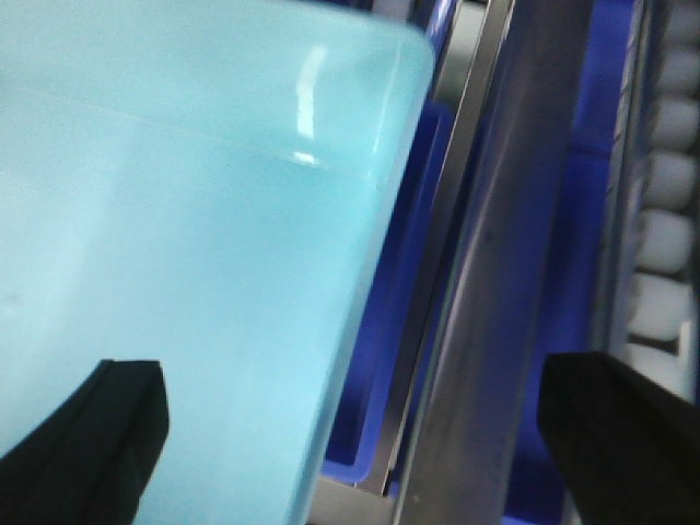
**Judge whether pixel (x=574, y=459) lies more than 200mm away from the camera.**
No

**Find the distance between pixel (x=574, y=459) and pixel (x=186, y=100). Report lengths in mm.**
216

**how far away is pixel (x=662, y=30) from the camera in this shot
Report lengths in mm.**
323

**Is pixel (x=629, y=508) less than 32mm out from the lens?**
No

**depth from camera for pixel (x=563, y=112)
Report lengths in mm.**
268

